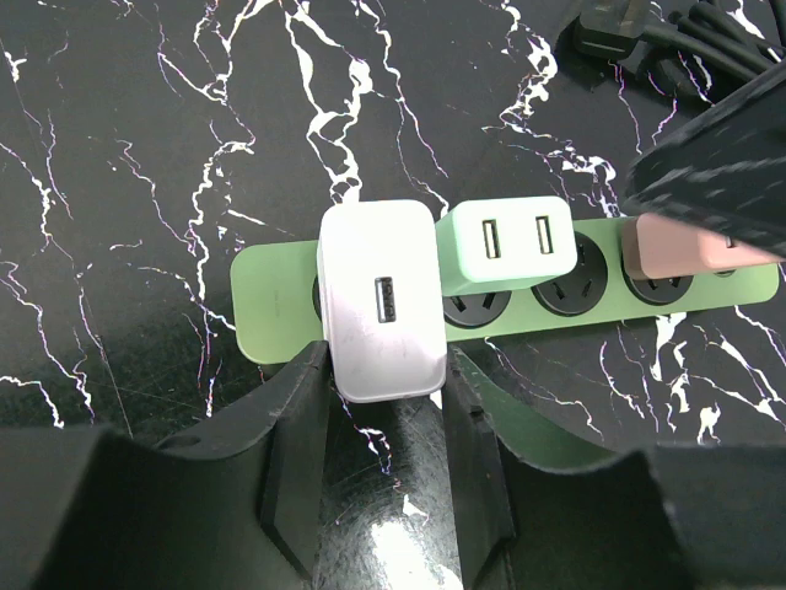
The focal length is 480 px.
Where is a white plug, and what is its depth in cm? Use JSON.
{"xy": [381, 301], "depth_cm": 13.1}
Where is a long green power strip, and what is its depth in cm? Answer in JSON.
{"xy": [276, 307], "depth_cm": 17.9}
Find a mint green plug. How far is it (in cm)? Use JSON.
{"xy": [510, 246], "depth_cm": 15.0}
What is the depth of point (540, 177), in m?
0.25
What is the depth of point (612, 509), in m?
0.04
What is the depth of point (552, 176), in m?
0.25
